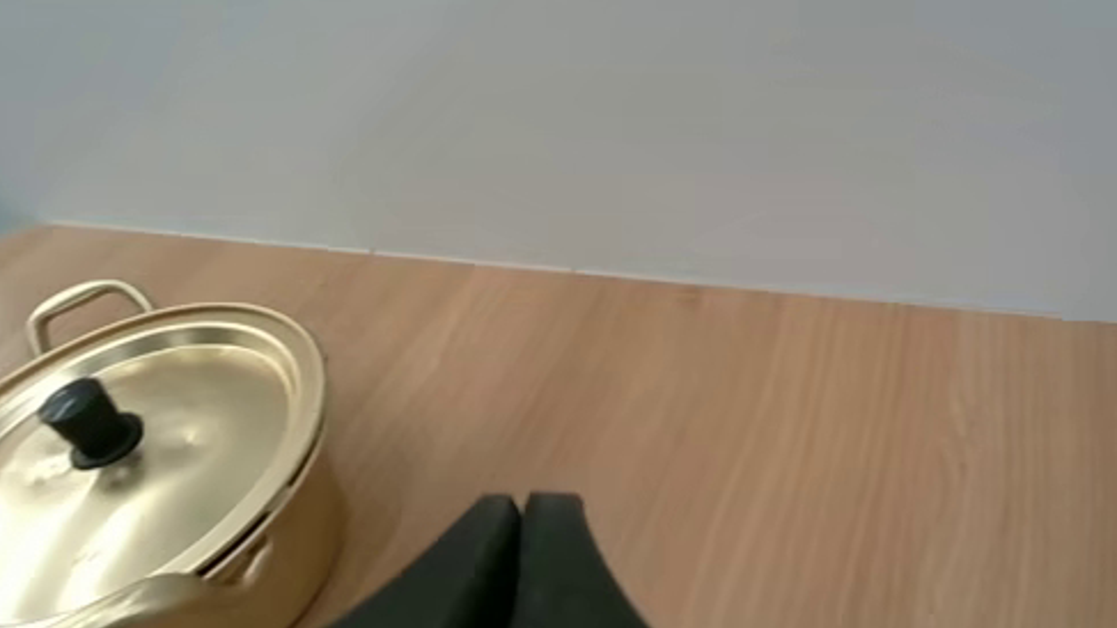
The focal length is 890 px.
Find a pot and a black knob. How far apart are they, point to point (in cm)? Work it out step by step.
Pot: at (113, 526), depth ~ 29.8 cm
Black knob: at (99, 434), depth ~ 31.7 cm
Gap in the image plane ~ 3.2 cm
Depth gap = 31.7 - 29.8 = 1.9 cm
Total distance = sqrt(gap in the image plane**2 + depth gap**2) = sqrt(3.2**2 + 1.9**2) = 3.7 cm
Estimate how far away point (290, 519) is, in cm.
31.4
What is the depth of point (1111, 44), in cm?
32.1
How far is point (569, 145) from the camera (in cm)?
44.2
